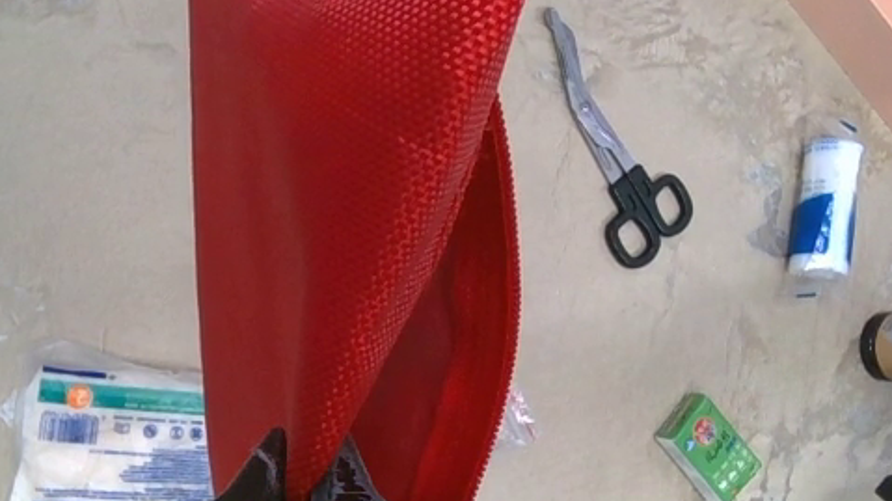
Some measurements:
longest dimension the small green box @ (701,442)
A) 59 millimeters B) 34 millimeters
A

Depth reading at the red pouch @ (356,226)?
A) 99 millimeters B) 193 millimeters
A

